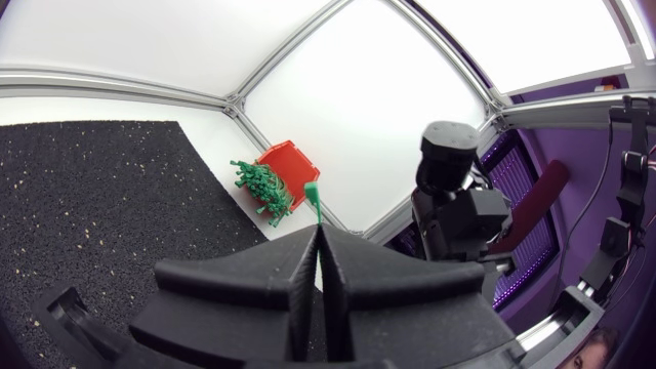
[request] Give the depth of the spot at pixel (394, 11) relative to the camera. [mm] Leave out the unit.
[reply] 707
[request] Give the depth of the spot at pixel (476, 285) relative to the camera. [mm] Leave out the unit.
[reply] 36
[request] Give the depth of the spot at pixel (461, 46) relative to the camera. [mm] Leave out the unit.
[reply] 620
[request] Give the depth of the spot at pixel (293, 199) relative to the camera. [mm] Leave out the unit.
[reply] 566
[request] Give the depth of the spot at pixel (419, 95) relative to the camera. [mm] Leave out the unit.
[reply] 743
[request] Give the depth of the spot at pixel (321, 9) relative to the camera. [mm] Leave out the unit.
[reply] 722
